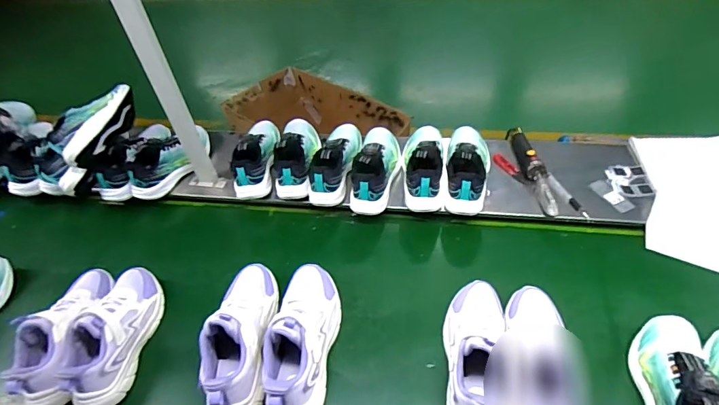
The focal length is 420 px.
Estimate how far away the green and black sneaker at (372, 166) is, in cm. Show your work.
Edges: (388, 129), (359, 214)
True size across the line of sight ≈ 19.6 cm
Size in pixels = √((388 - 359)² + (214 - 129)²) = 90 px
Distance from the camera = focal length · true size / size in pixels = 420 · 19.6 / 90 = 91.5 cm
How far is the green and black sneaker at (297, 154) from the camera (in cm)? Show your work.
Edges: (304, 119), (282, 199)
True size across the line of sight ≈ 18.8 cm
Size in pixels = √((304 - 282)² + (199 - 119)²) = 83 px
Distance from the camera = focal length · true size / size in pixels = 420 · 18.8 / 83 = 95.1 cm
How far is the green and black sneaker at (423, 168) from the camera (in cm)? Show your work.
Edges: (423, 126), (423, 212)
True size across the line of sight ≈ 18.6 cm
Size in pixels = 212 - 126 = 86 px
Distance from the camera = focal length · true size / size in pixels = 420 · 18.6 / 86 = 90.8 cm
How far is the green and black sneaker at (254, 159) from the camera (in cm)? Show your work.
Edges: (261, 120), (249, 199)
True size across the line of sight ≈ 18.3 cm
Size in pixels = √((261 - 249)² + (199 - 120)²) = 80 px
Distance from the camera = focal length · true size / size in pixels = 420 · 18.3 / 80 = 96.1 cm
